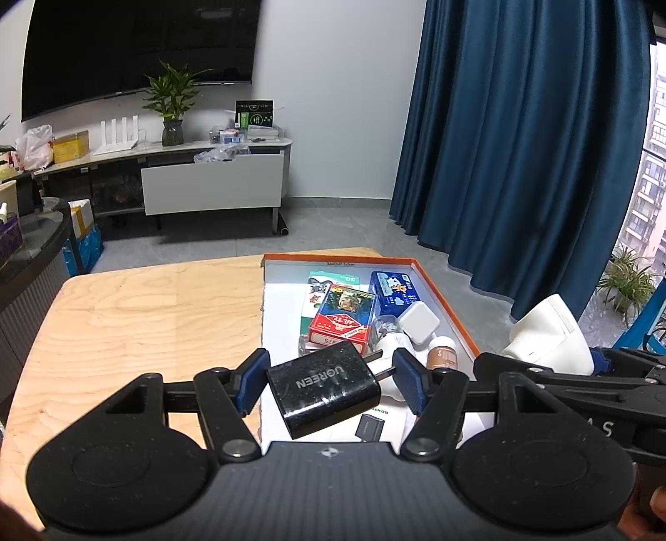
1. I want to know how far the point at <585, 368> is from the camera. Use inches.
5.3 inches.
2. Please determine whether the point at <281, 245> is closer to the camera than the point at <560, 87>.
Nope.
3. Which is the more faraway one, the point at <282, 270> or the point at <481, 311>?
The point at <481, 311>.
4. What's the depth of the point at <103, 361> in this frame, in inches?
11.5 inches.
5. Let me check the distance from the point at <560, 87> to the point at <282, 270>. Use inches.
46.7 inches.
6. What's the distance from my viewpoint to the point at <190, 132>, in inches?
56.6 inches.
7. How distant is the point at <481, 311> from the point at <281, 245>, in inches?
37.1 inches.
